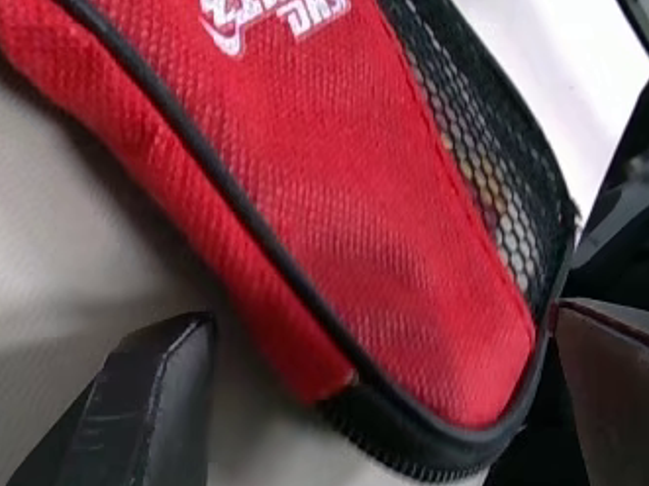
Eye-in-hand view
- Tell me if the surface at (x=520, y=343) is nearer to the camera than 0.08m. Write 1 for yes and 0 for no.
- 0
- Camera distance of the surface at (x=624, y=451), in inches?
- approx. 3.4in
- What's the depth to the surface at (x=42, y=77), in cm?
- approx. 9.3cm
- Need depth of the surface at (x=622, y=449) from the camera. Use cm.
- approx. 8.7cm
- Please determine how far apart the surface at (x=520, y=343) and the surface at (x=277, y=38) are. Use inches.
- approx. 2.6in
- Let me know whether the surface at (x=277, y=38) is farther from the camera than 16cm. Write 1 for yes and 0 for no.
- 0
